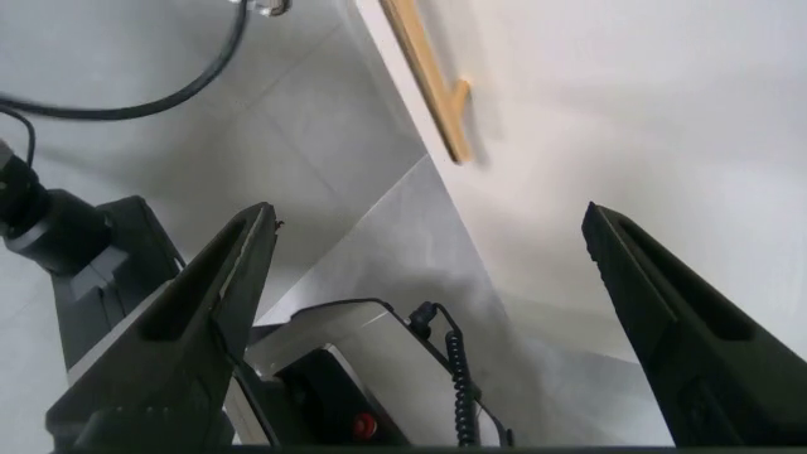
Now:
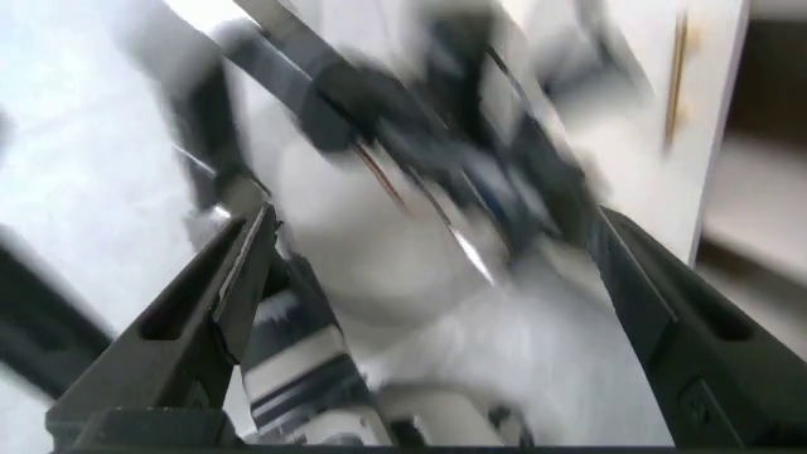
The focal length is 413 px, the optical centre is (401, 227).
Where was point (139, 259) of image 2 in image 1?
out of view
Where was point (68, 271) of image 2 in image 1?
out of view
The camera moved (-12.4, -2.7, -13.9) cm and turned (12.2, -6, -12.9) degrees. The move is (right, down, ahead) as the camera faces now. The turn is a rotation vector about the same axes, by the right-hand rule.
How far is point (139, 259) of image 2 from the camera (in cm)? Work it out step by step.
Same point in image 1: out of view, so can't triangulate
Depth by eye: about 74.3 cm
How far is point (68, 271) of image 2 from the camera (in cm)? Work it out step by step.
Same point in image 1: out of view, so can't triangulate
Depth by eye: about 70.3 cm
